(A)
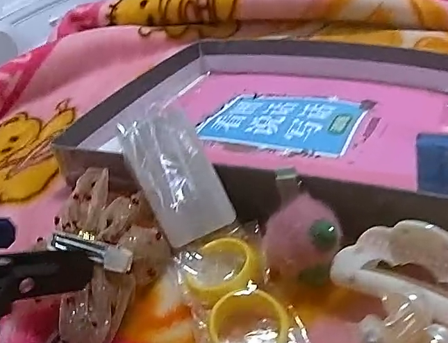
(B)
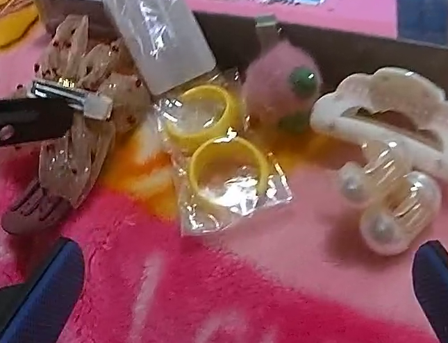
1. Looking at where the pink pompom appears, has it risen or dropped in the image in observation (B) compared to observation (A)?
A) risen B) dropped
A
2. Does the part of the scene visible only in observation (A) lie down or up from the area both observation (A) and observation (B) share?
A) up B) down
A
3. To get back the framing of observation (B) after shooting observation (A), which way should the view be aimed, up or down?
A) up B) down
B
